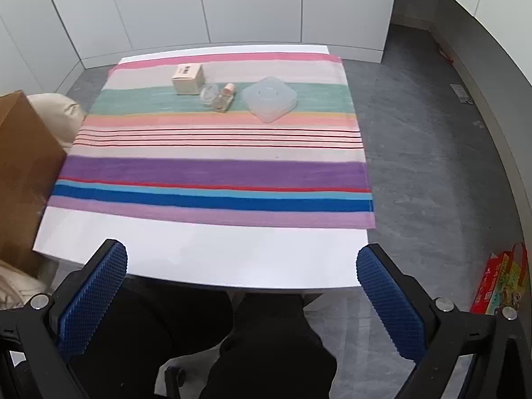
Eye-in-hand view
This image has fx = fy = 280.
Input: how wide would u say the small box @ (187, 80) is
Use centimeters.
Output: 7 cm
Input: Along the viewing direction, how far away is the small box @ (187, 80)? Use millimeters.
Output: 519 mm
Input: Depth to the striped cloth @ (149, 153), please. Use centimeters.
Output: 47 cm
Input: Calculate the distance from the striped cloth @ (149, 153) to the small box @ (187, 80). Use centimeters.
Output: 16 cm
